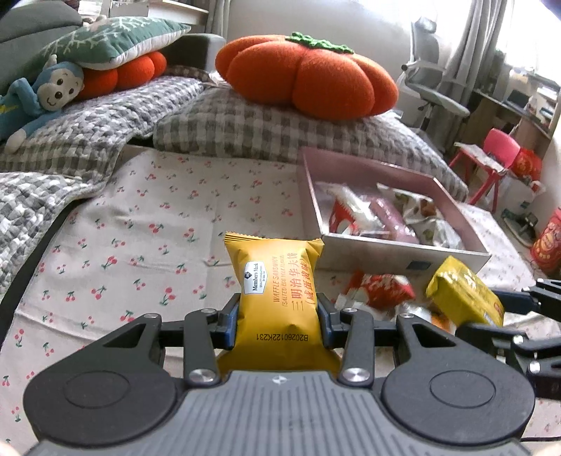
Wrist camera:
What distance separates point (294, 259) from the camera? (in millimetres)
I'd say 138 millimetres.
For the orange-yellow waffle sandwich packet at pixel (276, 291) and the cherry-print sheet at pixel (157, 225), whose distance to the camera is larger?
My answer is the cherry-print sheet.
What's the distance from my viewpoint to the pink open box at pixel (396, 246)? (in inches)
Somewhere near 10 inches.
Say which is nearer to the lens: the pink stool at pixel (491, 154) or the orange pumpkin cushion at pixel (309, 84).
That would be the orange pumpkin cushion.
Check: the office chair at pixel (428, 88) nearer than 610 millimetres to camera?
no
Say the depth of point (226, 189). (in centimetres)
Depth: 35 centimetres.
